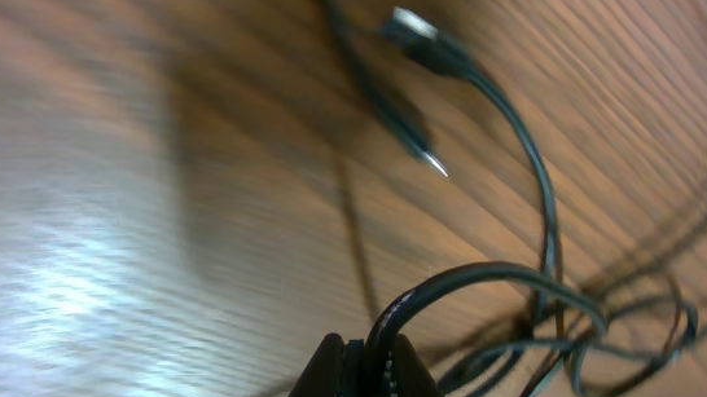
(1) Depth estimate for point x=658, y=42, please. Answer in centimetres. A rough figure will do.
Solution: 18 cm
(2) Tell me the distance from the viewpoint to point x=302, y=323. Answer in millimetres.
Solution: 153 mm
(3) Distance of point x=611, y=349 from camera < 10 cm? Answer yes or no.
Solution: No
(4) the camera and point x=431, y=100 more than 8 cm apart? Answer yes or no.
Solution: Yes
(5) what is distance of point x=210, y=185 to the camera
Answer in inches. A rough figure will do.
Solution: 5 in
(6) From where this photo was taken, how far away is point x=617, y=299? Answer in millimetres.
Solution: 209 mm
